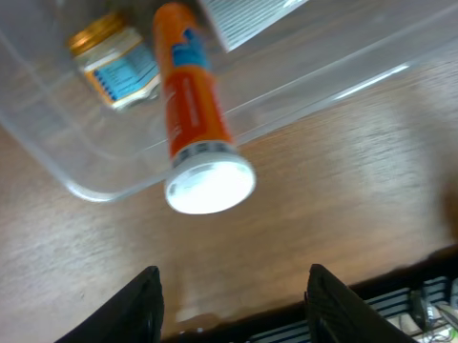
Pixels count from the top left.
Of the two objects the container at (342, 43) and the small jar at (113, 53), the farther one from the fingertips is the container.
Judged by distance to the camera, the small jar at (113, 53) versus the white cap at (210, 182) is farther.
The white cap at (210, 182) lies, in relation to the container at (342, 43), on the left side of it in the image.
